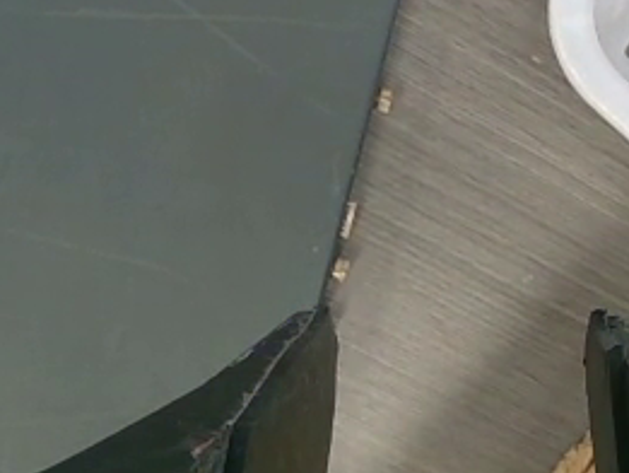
- Guess how far pixel (343, 438) is from the lens. Measure in m. Answer in JSON.
- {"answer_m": 0.395}
- Can you tell how far pixel (466, 423) is from the camera in m? Answer in JSON.
- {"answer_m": 0.393}
- Could you estimate how far pixel (66, 30) is from the camera in m? Answer in JSON.
- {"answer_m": 0.349}
- the camera and pixel (553, 343) more than 0.2 m apart? Answer in JSON.
- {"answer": true}
- Compute the depth of pixel (71, 370) in camera coordinates. Measure in m. Answer in JSON.
- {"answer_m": 0.355}
- how far between pixel (107, 232) and pixel (71, 370)
Measure in m. Answer in JSON.
- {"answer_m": 0.050}
